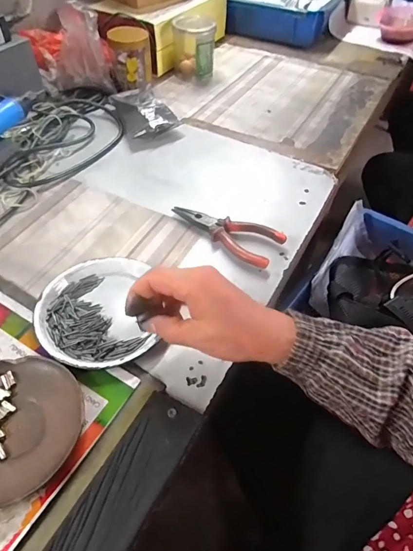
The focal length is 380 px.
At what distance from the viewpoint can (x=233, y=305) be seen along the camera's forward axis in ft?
0.948

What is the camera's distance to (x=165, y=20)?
71.2cm

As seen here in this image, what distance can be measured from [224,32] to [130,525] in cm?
102.7

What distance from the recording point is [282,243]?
0.456m

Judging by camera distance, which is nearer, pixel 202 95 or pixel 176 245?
pixel 176 245

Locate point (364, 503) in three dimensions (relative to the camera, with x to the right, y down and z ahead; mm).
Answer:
(192, 277, 456)

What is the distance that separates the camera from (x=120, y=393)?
33.3cm

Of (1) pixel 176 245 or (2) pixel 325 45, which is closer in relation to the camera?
(1) pixel 176 245

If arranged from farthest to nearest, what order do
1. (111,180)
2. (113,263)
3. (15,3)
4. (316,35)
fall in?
1. (316,35)
2. (15,3)
3. (111,180)
4. (113,263)

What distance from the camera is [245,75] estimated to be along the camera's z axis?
2.695 feet

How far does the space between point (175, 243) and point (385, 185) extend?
36.66 inches

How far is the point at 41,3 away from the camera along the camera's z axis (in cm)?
70.2

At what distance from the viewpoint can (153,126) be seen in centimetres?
60.0

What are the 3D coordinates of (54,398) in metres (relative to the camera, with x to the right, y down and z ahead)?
(-0.129, 0.104, 0.319)

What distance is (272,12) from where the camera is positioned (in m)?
0.865

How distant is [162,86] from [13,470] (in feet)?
2.299

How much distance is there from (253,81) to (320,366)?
0.707 metres

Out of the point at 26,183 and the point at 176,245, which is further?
the point at 26,183

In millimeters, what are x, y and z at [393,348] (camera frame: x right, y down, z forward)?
(158, 62, 316)

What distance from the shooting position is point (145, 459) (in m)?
0.292

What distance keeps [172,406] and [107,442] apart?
5.9 cm

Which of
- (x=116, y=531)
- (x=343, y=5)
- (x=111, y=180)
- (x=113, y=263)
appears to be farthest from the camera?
(x=343, y=5)

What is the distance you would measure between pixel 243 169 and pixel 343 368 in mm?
372
